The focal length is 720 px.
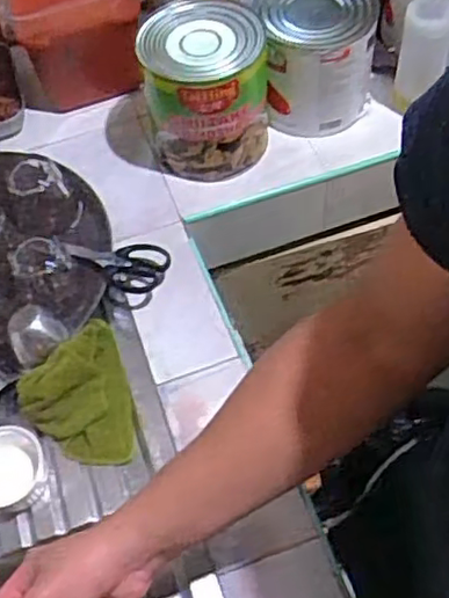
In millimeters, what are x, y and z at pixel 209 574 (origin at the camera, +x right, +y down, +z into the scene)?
(-15, 254, 698)

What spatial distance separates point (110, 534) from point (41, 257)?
1.130 ft

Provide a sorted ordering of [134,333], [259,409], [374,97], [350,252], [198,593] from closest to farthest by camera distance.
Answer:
[259,409] < [198,593] < [134,333] < [374,97] < [350,252]

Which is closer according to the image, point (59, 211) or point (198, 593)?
point (198, 593)

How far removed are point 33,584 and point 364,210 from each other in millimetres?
655

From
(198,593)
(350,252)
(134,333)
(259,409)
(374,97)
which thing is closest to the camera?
(259,409)

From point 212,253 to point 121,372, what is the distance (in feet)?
0.804

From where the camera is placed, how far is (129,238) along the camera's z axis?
2.886 ft

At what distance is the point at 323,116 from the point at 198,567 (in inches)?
22.28

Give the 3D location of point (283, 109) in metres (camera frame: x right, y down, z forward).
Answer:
(0.077, -0.248, 0.929)

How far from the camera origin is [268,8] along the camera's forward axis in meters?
0.883

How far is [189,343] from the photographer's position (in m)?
0.815

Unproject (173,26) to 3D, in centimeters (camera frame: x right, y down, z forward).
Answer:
(-6.1, -32.6, 83.6)

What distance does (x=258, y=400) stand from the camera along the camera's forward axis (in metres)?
0.543

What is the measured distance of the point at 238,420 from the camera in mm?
549

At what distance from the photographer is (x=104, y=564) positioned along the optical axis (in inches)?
22.53

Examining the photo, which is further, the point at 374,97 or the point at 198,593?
the point at 374,97

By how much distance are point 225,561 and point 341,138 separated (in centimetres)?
54.3

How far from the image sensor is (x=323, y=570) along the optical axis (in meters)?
0.697

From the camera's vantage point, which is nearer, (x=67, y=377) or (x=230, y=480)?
(x=230, y=480)

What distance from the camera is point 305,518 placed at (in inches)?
28.02

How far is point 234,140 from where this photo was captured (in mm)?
876

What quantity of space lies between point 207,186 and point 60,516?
42.9cm
